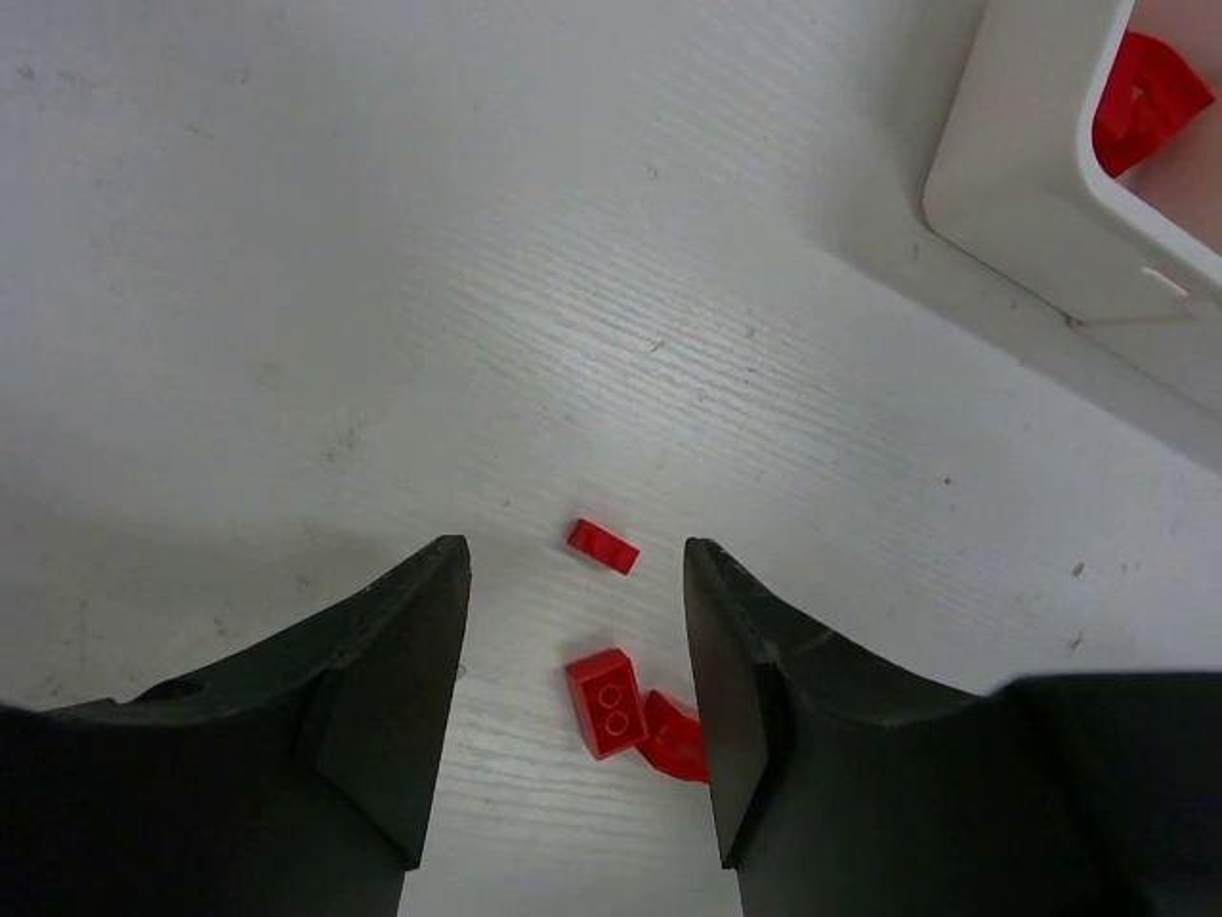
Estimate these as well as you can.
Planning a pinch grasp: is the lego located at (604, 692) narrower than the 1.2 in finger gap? yes
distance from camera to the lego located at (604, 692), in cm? 20 cm
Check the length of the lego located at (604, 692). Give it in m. 0.03 m
